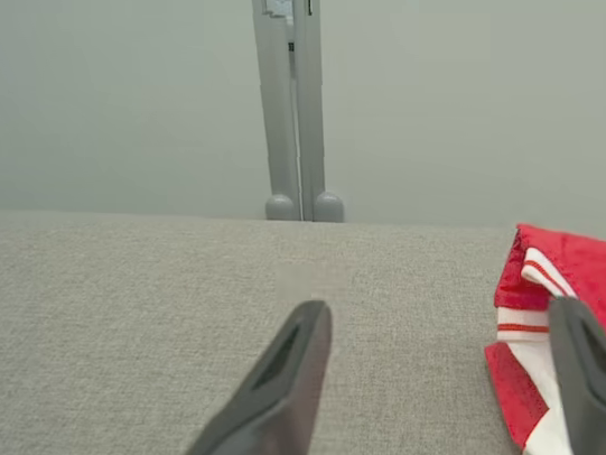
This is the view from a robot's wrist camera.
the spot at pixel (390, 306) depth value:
31.0 centimetres
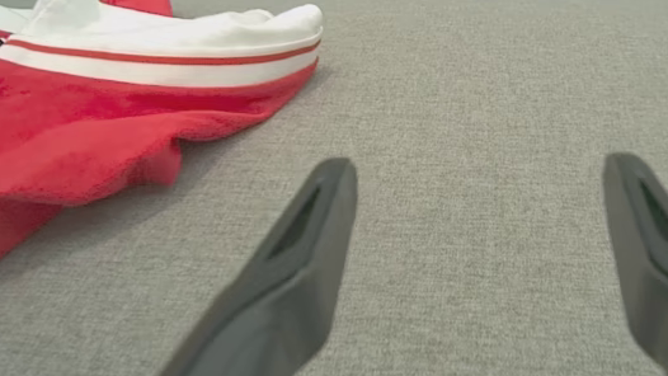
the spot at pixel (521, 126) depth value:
28.4 centimetres
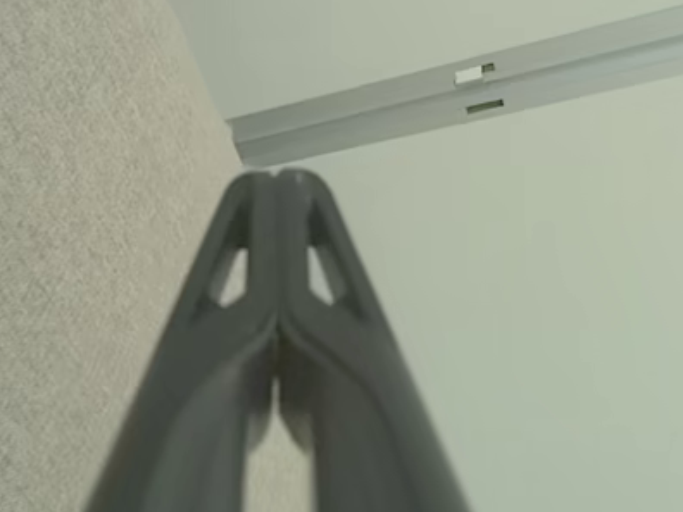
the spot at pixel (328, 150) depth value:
79.5 centimetres
